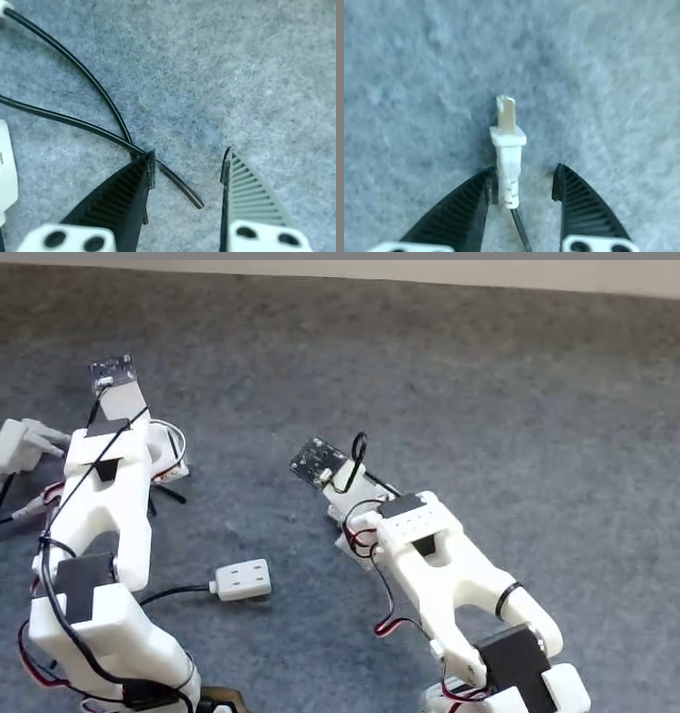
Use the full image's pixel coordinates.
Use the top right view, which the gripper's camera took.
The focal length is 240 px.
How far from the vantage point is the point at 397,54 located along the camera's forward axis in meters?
0.108

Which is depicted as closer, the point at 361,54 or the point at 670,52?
the point at 361,54

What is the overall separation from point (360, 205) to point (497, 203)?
6.7 centimetres

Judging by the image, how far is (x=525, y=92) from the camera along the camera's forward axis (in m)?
0.121

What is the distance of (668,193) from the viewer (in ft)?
0.472

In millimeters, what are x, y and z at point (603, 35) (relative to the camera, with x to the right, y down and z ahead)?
(44, -47, 122)

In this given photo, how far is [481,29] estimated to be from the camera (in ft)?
0.369

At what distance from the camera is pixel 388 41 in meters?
0.107

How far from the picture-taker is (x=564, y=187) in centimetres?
10.4

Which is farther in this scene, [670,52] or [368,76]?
[670,52]

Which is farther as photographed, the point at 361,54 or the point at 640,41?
the point at 640,41

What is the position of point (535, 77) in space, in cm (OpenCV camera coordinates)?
(0.9, -2.4, 12.0)

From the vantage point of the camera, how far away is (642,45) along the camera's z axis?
0.127m

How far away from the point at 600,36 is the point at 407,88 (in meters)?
0.099

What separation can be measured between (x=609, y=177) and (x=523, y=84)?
0.238 ft

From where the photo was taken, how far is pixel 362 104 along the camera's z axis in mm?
109

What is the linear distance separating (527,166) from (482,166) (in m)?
0.024

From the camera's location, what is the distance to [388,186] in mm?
117

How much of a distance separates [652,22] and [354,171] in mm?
169

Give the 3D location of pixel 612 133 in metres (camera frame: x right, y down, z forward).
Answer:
(0.052, 0.004, 0.132)

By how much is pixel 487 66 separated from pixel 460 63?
0.043 feet
